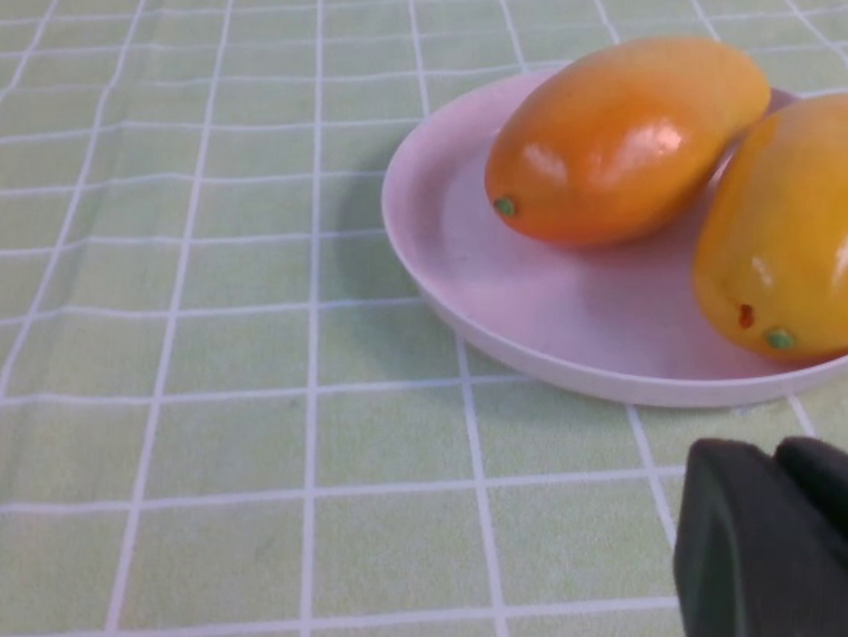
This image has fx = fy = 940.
Query: Does the part of the pink plate at x=606, y=322 lie within pixel columns 0 to width / 2?
Result: no
Query: With 12 o'clock as straight ahead, which is closer to the direction of the pink plate at x=606, y=322 for a viewer in front of the camera looking back at it: 9 o'clock or 3 o'clock?
Result: 9 o'clock
